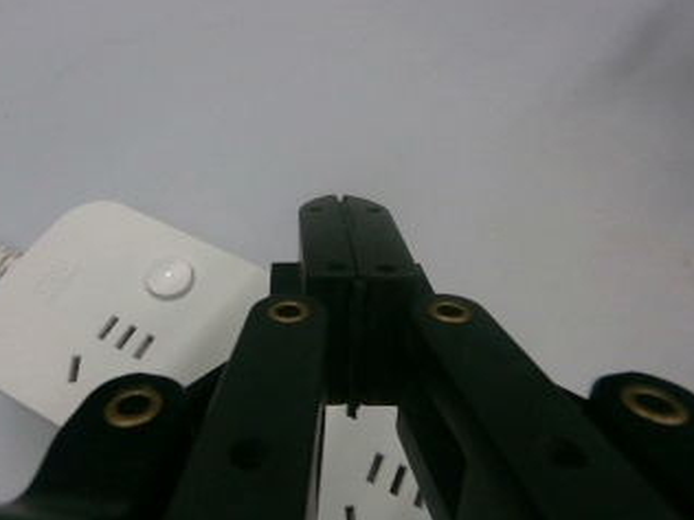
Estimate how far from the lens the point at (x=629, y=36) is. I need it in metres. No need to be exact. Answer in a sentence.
The distance from the camera to the point at (x=629, y=36) is 0.29 metres.
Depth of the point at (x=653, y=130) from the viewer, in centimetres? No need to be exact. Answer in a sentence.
Relative to the camera, the point at (x=653, y=130) sits at a depth of 25 centimetres.
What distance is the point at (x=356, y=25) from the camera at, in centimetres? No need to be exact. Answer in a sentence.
The point at (x=356, y=25) appears at a camera distance of 28 centimetres.
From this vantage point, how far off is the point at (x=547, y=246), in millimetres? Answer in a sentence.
Relative to the camera, the point at (x=547, y=246) sits at a depth of 207 millimetres.
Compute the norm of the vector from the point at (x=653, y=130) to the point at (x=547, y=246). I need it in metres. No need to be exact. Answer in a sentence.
The segment joining the point at (x=653, y=130) and the point at (x=547, y=246) has a length of 0.10 metres.
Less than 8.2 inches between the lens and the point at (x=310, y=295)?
yep
